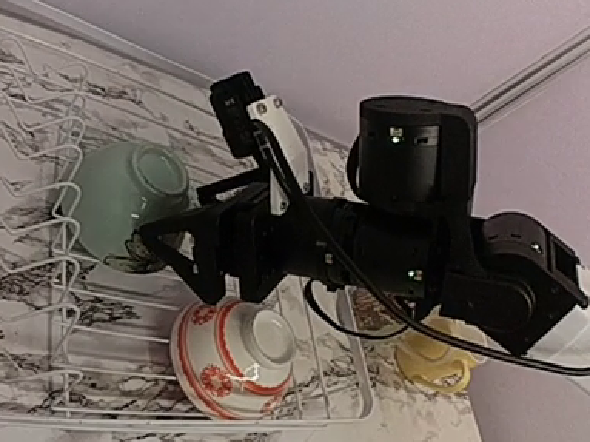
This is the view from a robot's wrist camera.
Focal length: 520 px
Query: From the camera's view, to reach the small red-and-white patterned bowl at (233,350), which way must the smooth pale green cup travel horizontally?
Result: right
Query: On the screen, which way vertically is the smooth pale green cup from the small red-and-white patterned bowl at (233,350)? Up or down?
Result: up
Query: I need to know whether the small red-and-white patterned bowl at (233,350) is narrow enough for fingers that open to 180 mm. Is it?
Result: yes
